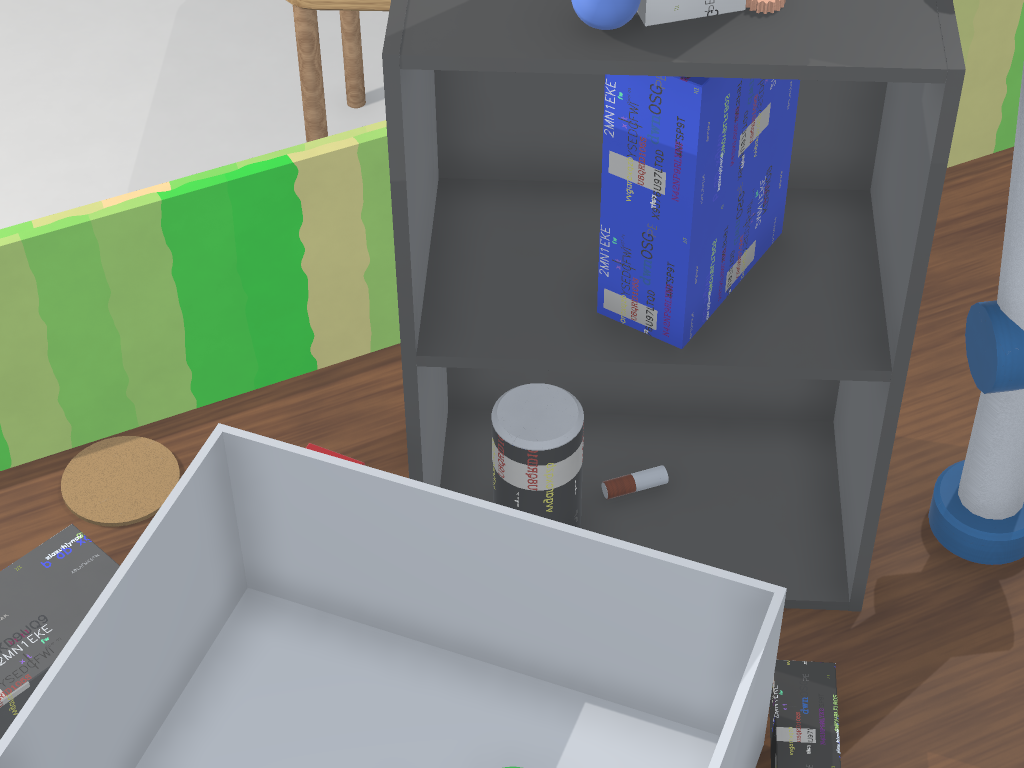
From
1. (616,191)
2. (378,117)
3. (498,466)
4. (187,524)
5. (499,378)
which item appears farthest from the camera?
(378,117)

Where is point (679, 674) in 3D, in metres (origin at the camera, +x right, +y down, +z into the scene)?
(0.113, 0.196, 1.317)

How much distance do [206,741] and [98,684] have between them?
0.425 feet

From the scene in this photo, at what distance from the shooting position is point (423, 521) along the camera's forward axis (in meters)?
1.308

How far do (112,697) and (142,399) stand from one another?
461mm

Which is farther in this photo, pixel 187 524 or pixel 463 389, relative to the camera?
pixel 463 389

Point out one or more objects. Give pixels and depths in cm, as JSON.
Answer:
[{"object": "box", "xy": [688, 194], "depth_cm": 117.9}, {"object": "coaster", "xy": [119, 480], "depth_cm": 151.7}]

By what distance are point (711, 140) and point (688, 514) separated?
399 mm

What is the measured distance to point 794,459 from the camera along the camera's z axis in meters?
1.521

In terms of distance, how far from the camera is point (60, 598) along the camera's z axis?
53.26 inches

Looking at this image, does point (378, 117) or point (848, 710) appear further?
point (378, 117)

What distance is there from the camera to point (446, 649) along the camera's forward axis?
1400mm

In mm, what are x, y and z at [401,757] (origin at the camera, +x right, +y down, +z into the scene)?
(-76, 256, 1336)

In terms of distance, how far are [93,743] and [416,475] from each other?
279 millimetres

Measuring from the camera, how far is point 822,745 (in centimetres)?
129.9

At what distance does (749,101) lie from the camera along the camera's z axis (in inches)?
47.04

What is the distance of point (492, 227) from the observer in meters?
1.357

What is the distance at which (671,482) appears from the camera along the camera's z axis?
150.5 cm
